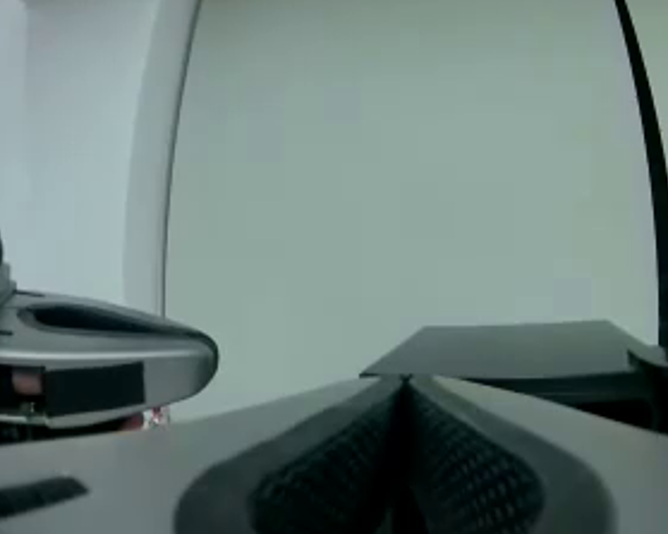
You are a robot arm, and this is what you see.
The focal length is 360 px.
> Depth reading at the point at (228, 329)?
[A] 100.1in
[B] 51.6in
[B]
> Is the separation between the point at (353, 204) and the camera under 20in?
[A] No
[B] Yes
[A]
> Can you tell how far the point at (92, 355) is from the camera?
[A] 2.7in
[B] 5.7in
[B]
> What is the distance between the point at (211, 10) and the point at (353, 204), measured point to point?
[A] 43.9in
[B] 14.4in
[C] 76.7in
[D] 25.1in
[A]
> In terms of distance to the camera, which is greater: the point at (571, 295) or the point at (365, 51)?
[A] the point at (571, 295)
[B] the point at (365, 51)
[B]
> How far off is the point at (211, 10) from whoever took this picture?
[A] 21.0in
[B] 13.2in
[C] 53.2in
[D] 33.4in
[C]
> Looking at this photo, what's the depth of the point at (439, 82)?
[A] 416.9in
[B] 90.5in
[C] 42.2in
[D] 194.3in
[C]
